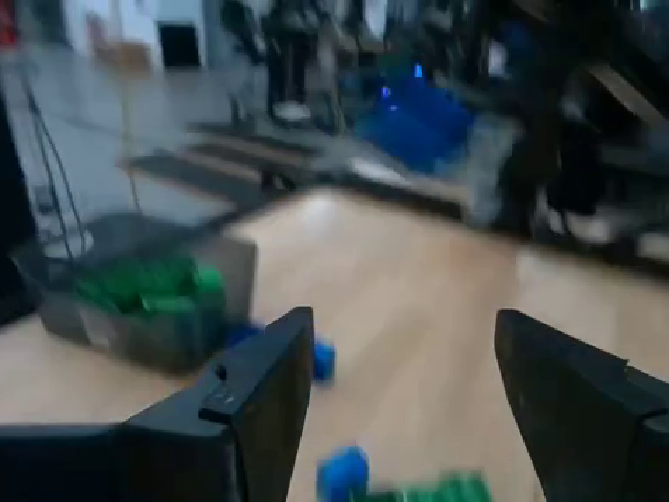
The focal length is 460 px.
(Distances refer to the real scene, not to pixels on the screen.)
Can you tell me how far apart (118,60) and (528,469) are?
5114mm

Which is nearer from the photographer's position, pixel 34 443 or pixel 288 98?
pixel 34 443

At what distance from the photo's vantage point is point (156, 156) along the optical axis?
3208 millimetres

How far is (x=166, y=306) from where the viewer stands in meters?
0.443

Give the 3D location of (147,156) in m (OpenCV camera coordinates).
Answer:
(-1.277, -0.650, 3.190)

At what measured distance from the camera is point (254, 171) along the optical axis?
3.126 m

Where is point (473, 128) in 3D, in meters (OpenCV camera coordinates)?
(0.056, -0.050, 0.181)

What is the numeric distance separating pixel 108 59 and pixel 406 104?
5.142 m

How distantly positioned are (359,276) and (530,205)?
33.1 cm

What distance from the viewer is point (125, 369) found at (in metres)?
0.414

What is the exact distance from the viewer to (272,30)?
4122 millimetres

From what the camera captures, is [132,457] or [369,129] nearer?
[132,457]

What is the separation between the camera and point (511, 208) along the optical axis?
0.732 m

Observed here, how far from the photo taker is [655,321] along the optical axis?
0.566m

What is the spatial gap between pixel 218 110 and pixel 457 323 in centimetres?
424.8

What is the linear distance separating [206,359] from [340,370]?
129 mm

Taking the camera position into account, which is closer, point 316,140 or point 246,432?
point 246,432

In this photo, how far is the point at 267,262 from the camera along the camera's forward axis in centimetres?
60.8

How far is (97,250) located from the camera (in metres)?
0.526

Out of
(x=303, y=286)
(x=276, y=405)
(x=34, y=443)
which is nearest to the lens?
(x=34, y=443)

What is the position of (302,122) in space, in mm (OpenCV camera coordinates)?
(-298, -1209, 4318)

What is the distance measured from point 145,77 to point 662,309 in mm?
4900

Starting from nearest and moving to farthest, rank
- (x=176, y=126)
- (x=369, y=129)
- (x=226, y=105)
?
(x=369, y=129) → (x=176, y=126) → (x=226, y=105)
